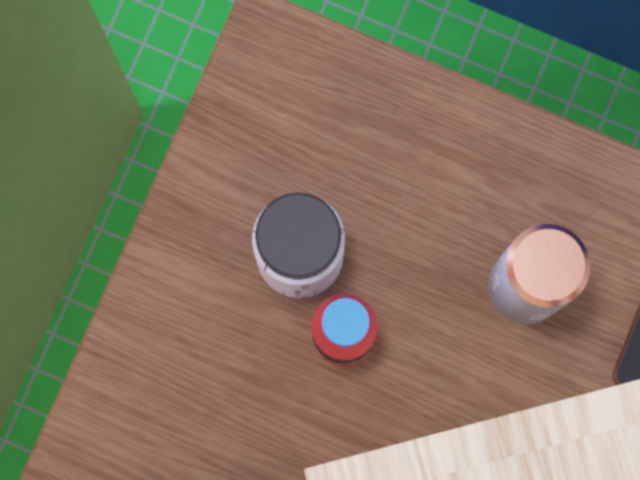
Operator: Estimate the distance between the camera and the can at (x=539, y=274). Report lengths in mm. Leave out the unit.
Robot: 1133
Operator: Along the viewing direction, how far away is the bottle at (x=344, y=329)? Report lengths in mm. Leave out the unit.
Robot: 1159
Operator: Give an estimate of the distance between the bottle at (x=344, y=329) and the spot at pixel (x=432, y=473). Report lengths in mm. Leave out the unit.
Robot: 452
